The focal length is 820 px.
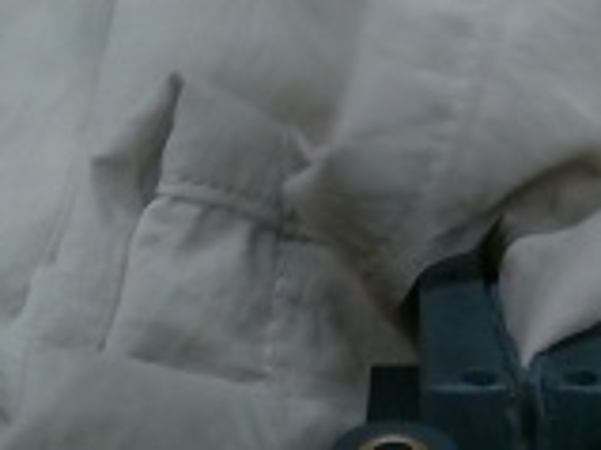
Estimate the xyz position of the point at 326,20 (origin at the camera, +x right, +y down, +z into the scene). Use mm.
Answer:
(4, -28, 117)

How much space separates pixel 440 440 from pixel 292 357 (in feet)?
0.108

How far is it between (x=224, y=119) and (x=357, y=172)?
0.020 metres

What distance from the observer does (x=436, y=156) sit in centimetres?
9.8

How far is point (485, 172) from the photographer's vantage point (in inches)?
3.84

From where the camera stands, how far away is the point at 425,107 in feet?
0.322

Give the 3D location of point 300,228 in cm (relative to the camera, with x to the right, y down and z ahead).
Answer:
(0.0, 0.1, 10.6)

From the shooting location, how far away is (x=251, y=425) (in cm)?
9.5

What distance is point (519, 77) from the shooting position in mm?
98

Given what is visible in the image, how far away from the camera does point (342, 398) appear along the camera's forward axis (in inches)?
3.80

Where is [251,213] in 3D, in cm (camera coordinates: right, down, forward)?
(-0.6, -0.1, 10.5)

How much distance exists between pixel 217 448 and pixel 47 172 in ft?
0.150

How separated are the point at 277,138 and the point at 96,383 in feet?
0.125

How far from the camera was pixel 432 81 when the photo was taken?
3.89 inches

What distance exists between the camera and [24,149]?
0.389ft

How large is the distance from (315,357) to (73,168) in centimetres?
4.3

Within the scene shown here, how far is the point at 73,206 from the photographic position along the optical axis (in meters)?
0.111

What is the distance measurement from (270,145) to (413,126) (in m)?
0.020
